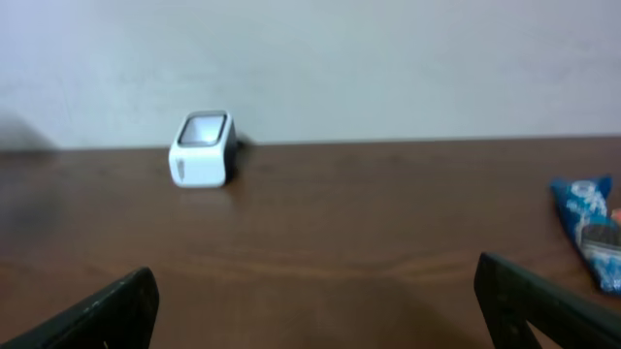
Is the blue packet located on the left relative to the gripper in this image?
no

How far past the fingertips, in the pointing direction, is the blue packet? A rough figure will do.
~19 centimeters

